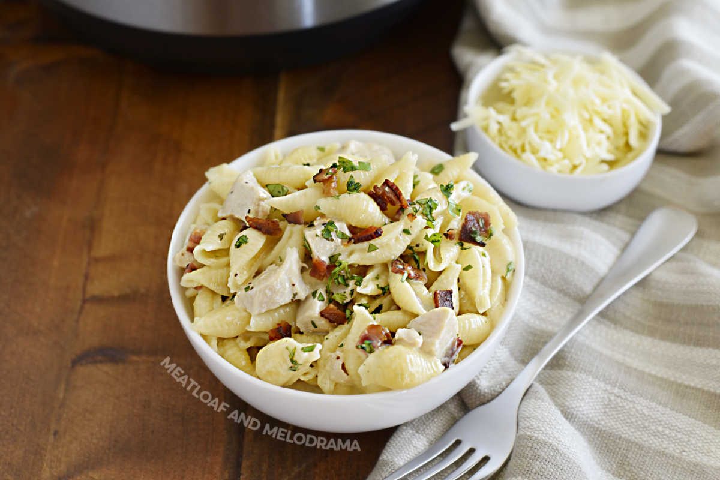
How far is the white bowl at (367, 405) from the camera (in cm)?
50.0
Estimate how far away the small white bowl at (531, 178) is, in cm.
61.6
